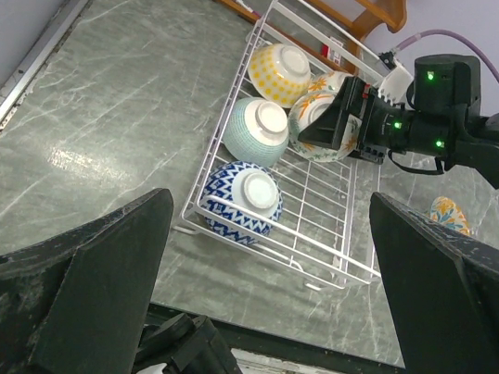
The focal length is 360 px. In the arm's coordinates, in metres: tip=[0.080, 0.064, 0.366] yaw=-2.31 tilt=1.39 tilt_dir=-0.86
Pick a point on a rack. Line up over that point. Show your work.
Rack: pixel (312, 242)
Spot straight below the gripper: (109, 289)
Gap right in the image ≈ 0.255 m
Gap up in the image ≈ 0.081 m
Image right, in the arm's axes = (cos(yaw), sin(yaw)) = (cos(-2.31), sin(-2.31)) = (-0.674, -0.739)
Image up, in the arm's axes = (-sin(yaw), cos(yaw)) = (0.739, -0.674)
Move = gap right × image right + gap up × image up = 0.255 × (-0.674, -0.739) + 0.081 × (0.739, -0.674) = (-0.112, -0.243) m
Goal = tip + move = (0.080, 0.064) + (-0.112, -0.243) = (-0.032, -0.179) m
Distance to move = √((-0.112)² + (-0.243)²) = 0.268 m
Lined up to begin with (within 0.02 m)? 0.268 ≥ 0.02, so no
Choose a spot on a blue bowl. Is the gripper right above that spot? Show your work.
Blue bowl: pixel (256, 133)
Spot straight below the gripper: (109, 289)
Gap right in the image ≈ 0.137 m
Gap up in the image ≈ 0.210 m
Image right, in the arm's axes = (cos(yaw), sin(yaw)) = (cos(-2.31), sin(-2.31)) = (-0.674, -0.739)
Image up, in the arm's axes = (-sin(yaw), cos(yaw)) = (0.739, -0.674)
Move = gap right × image right + gap up × image up = 0.137 × (-0.674, -0.739) + 0.210 × (0.739, -0.674) = (0.063, -0.243) m
Goal = tip + move = (0.080, 0.064) + (0.063, -0.243) = (0.143, -0.179) m
Distance to move = √(0.063² + (-0.243)²) = 0.251 m
Lined up (within 0.02 m)? 0.251 ≥ 0.02, so no
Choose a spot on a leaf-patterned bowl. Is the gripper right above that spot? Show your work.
Leaf-patterned bowl: pixel (309, 107)
Spot straight below the gripper: (109, 289)
Gap right in the image ≈ 0.225 m
Gap up in the image ≈ 0.283 m
Image right, in the arm's axes = (cos(yaw), sin(yaw)) = (cos(-2.31), sin(-2.31)) = (-0.674, -0.739)
Image up, in the arm's axes = (-sin(yaw), cos(yaw)) = (0.739, -0.674)
Move = gap right × image right + gap up × image up = 0.225 × (-0.674, -0.739) + 0.283 × (0.739, -0.674) = (0.057, -0.357) m
Goal = tip + move = (0.080, 0.064) + (0.057, -0.357) = (0.137, -0.293) m
Distance to move = √(0.057² + (-0.357)²) = 0.362 m
Lined up (within 0.02 m)? 0.362 ≥ 0.02, so no
